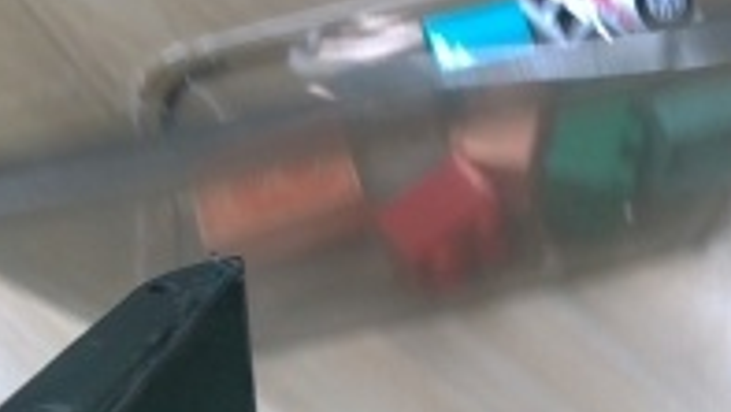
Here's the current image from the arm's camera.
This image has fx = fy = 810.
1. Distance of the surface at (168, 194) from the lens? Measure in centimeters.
around 13.2 cm
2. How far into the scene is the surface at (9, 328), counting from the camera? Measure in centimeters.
around 27.3 cm
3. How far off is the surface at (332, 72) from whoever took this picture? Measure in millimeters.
around 300 mm
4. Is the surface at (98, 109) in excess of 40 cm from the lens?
no
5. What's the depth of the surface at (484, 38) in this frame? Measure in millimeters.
around 251 mm
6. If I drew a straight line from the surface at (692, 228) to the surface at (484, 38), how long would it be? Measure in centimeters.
around 8.7 cm
